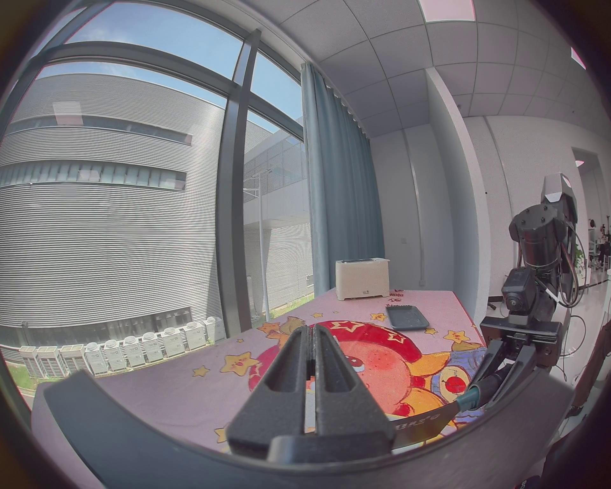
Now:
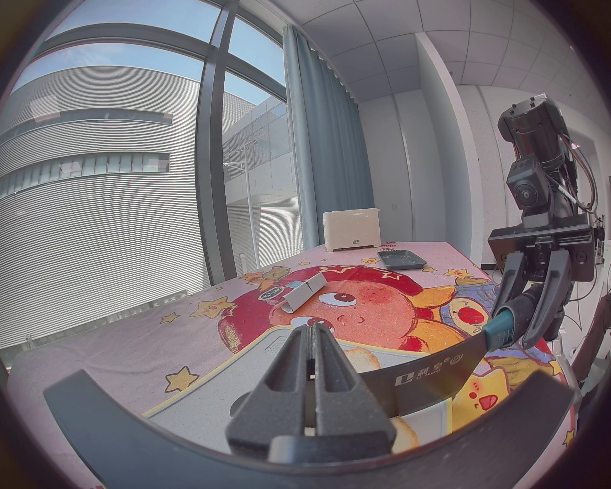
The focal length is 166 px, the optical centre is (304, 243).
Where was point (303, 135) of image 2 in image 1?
[318, 177]
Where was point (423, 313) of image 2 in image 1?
[417, 382]
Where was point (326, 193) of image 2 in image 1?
[338, 234]
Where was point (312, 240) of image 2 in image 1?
[323, 281]
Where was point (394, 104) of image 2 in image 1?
[404, 138]
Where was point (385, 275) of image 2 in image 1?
[391, 337]
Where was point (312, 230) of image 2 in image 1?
[323, 271]
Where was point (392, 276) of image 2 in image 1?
[397, 339]
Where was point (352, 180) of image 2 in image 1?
[362, 215]
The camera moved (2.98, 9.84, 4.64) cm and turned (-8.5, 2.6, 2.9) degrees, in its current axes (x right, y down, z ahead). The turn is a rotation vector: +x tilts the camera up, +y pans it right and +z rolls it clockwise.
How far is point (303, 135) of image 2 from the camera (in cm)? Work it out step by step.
In image 1: (318, 177)
Lens distortion: too large to triangulate
Estimated depth: about 100.4 cm
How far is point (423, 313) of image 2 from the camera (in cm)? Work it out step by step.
In image 1: (417, 382)
Lens distortion: too large to triangulate
Estimated depth: about 18.7 cm
